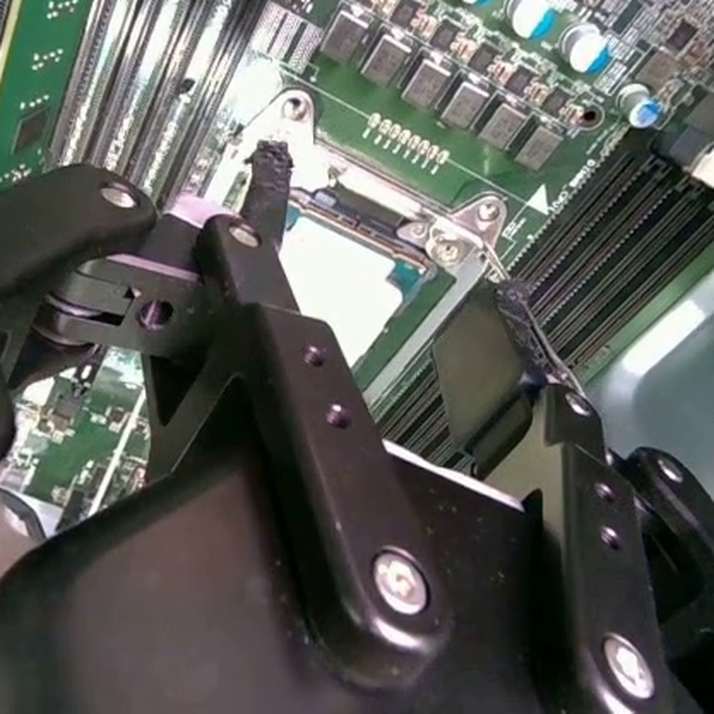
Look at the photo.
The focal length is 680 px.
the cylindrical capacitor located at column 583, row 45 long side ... 1.1cm
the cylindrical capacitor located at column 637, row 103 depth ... 14.9cm
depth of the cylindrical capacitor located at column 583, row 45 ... 14.1cm
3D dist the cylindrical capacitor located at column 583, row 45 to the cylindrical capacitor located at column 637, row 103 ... 2.0cm
